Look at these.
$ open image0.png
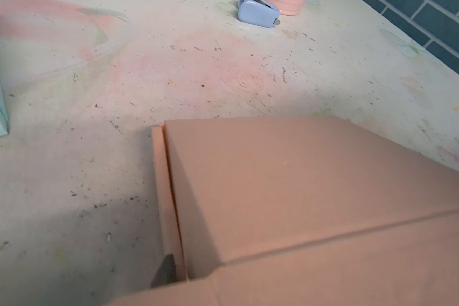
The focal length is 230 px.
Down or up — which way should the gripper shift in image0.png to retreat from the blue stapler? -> down
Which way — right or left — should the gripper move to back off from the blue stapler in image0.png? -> left
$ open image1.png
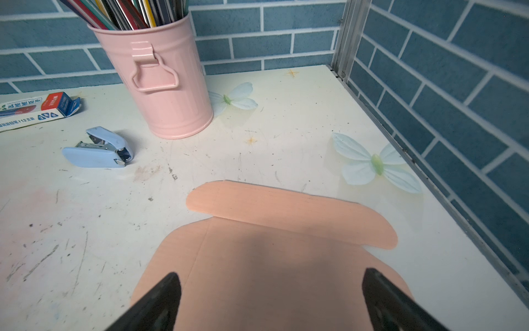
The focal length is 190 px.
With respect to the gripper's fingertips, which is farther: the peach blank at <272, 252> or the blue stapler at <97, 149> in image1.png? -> the blue stapler
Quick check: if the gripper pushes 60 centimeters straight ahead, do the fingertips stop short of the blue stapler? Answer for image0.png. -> no
